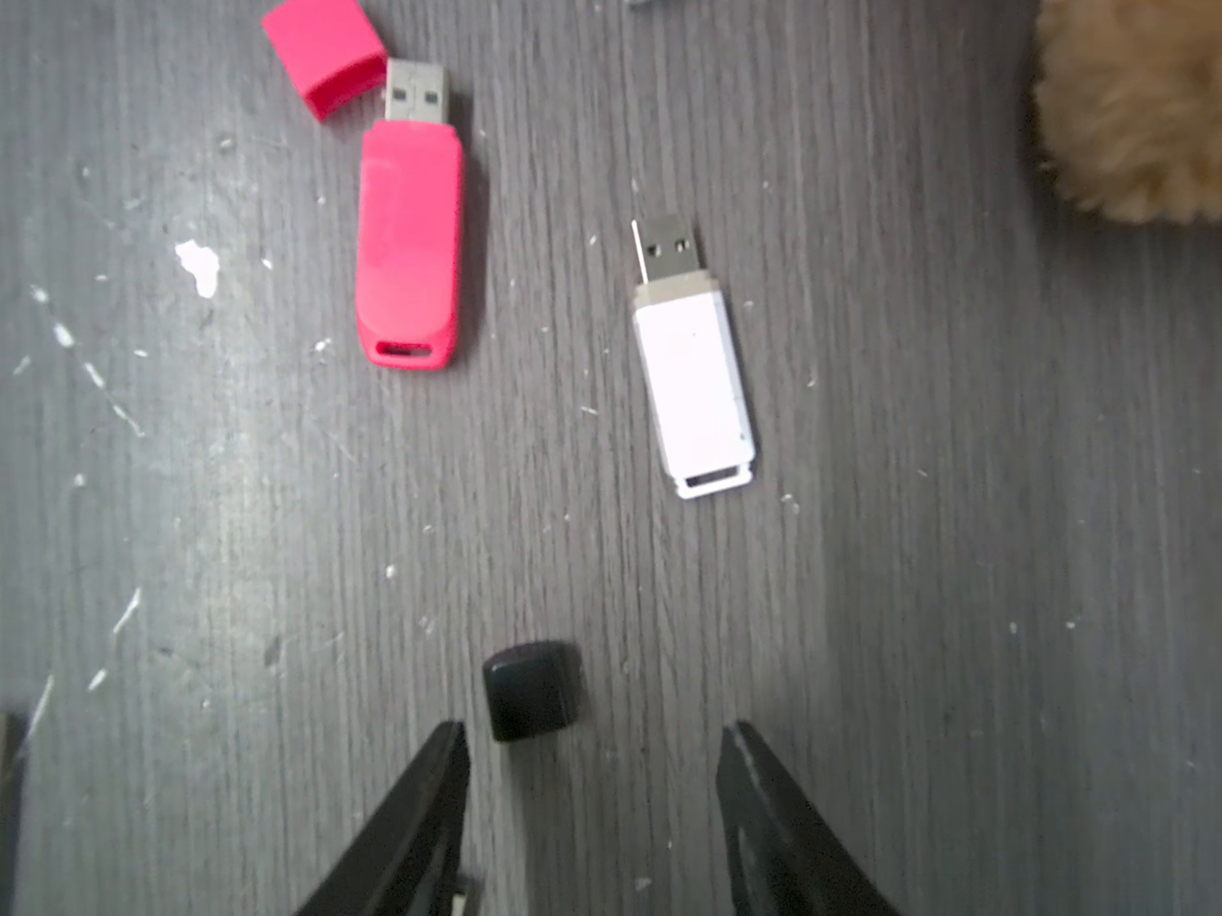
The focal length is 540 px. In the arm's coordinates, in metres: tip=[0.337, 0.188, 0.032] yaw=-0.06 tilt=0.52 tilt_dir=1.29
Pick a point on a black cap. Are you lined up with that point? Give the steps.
Black cap: at (532, 691)
Spot straight below the gripper: (596, 701)
Gap right in the picture ≈ -0.013 m
Gap up in the picture ≈ 0.004 m
Picture right, in the arm's axes = (cos(yaw), sin(yaw)) = (cos(-0.06), sin(-0.06)) = (0.998, -0.060)
Picture up, in the arm's axes = (-sin(yaw), cos(yaw)) = (0.060, 0.998)
Move = gap right · picture right + gap up · picture up = -0.013 · (0.998, -0.060) + 0.004 · (0.060, 0.998) = (-0.013, 0.005) m
New position = tip + move = (0.337, 0.188) + (-0.013, 0.005) = (0.324, 0.193) m
Length of the move = √((-0.013)² + 0.005²) = 0.014 m
Lined up (within 0.02 m)? 0.014 < 0.02, so yes
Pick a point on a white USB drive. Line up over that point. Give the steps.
White USB drive: at (692, 370)
Spot straight below the gripper: (596, 701)
Gap right in the picture ≈ 0.018 m
Gap up in the picture ≈ 0.064 m
Picture right, in the arm's axes = (cos(yaw), sin(yaw)) = (cos(-0.06), sin(-0.06)) = (0.998, -0.060)
Picture up, in the arm's axes = (-sin(yaw), cos(yaw)) = (0.060, 0.998)
Move = gap right · picture right + gap up · picture up = 0.018 · (0.998, -0.060) + 0.064 · (0.060, 0.998) = (0.022, 0.063) m
New position = tip + move = (0.337, 0.188) + (0.022, 0.063) = (0.359, 0.251) m
Length of the move = √(0.022² + 0.063²) = 0.067 m
Already lined up (within 0.02 m)? 0.067 ≥ 0.02, so no
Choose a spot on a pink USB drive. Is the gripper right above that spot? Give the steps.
Pink USB drive: at (408, 245)
Spot straight below the gripper: (596, 701)
Gap right in the picture ≈ -0.038 m
Gap up in the picture ≈ 0.085 m
Picture right, in the arm's axes = (cos(yaw), sin(yaw)) = (cos(-0.06), sin(-0.06)) = (0.998, -0.060)
Picture up, in the arm's axes = (-sin(yaw), cos(yaw)) = (0.060, 0.998)
Move = gap right · picture right + gap up · picture up = -0.038 · (0.998, -0.060) + 0.085 · (0.060, 0.998) = (-0.033, 0.087) m
New position = tip + move = (0.337, 0.188) + (-0.033, 0.087) = (0.304, 0.275) m
Length of the move = √((-0.033)² + 0.087²) = 0.093 m
Lined up (within 0.02 m)? 0.093 ≥ 0.02, so no
